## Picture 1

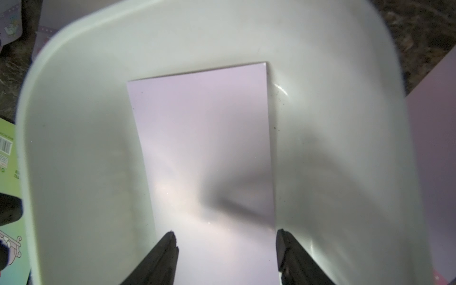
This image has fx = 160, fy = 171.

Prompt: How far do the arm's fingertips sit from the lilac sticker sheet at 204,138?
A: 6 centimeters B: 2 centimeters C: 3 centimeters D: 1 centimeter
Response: A: 6 centimeters

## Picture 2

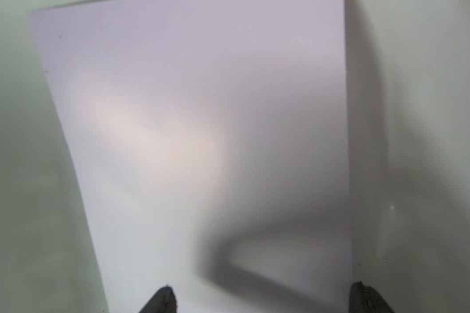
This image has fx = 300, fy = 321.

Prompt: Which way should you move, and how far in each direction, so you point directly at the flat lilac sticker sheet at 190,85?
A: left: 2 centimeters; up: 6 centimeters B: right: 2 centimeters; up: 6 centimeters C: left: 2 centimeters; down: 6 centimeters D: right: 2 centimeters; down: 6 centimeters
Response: A: left: 2 centimeters; up: 6 centimeters

